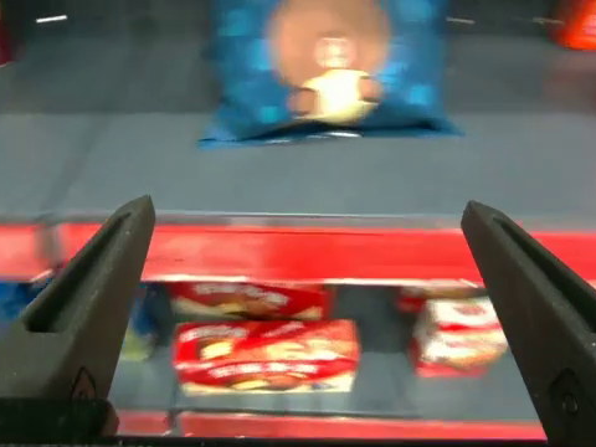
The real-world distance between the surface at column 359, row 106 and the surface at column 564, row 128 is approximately 17 centimeters.
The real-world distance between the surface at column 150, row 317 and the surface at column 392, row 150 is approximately 48 centimeters.
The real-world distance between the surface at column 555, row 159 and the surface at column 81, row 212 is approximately 34 centimeters.
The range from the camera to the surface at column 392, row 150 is 31 centimeters.
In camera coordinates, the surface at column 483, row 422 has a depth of 56 centimeters.
